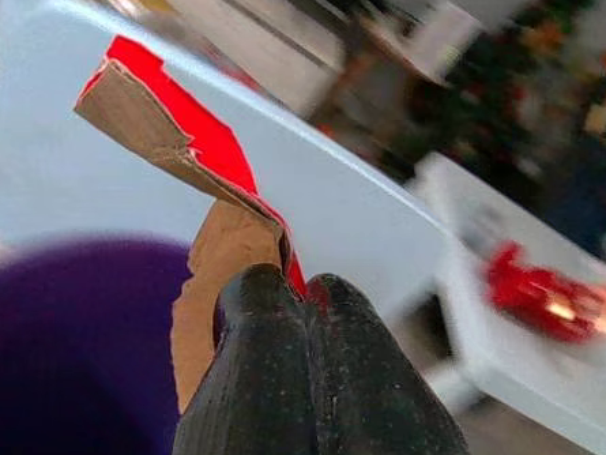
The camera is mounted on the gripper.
Prompt: How far does the surface at (421, 431) lie from the point of view of this shot?
Response: 5.9 centimetres.

Prompt: At what distance from the camera does the surface at (583, 388) appear?
Response: 82.3 centimetres.

Prompt: Give me the range from the camera to the surface at (262, 269).
Response: 9.3 centimetres.

